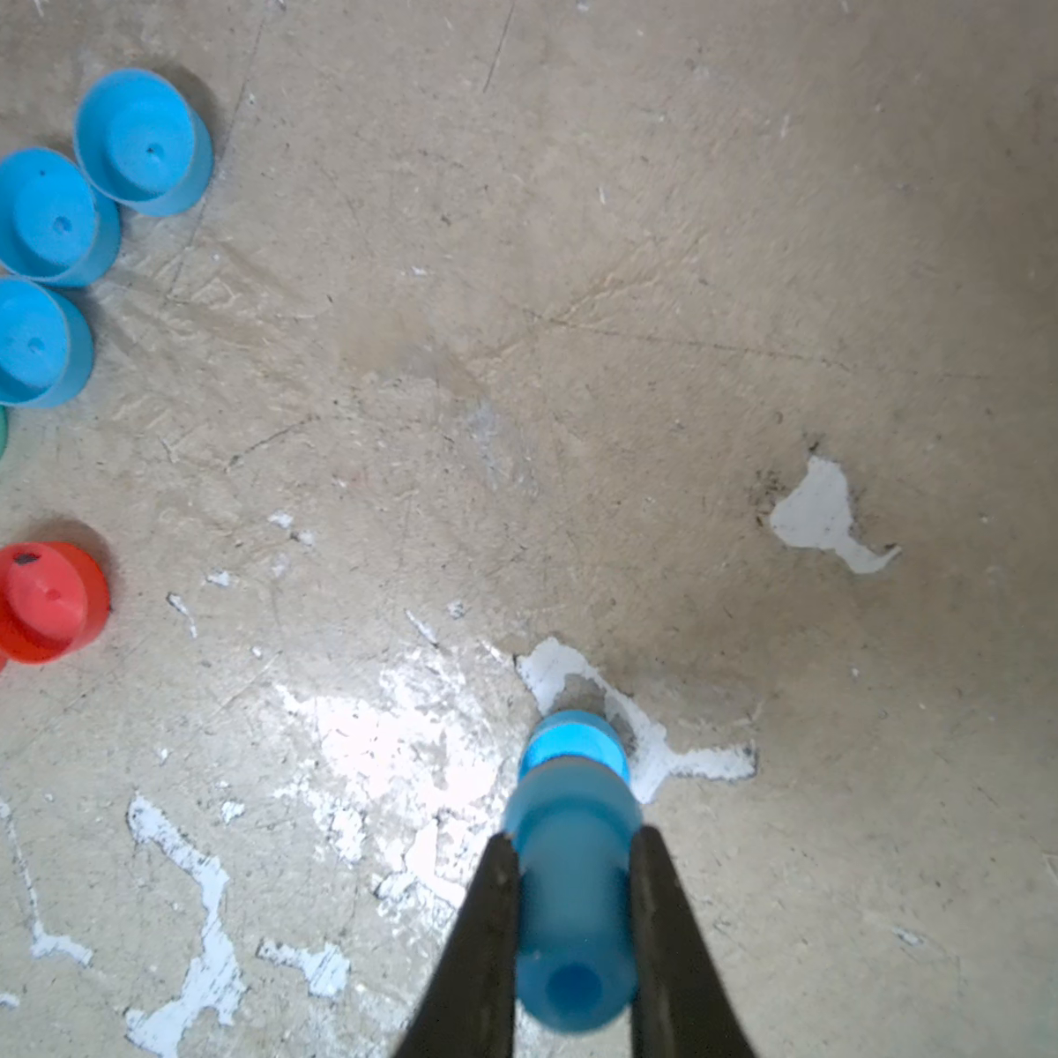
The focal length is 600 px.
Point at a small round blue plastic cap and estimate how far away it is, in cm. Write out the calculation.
Pixel: (48, 222)
Edge pixels: (3, 266), (87, 181)
Size in pixels = √((87 − 3)² + (266 − 181)²) = 120 px
Physical size ≈ 2.6 cm
Distance from the camera = focal length × physical size ÷ size in pixels = 600 × 2.6 ÷ 120 = 13.0 cm
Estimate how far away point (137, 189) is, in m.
0.14
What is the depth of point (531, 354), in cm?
13.9
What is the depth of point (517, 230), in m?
0.14
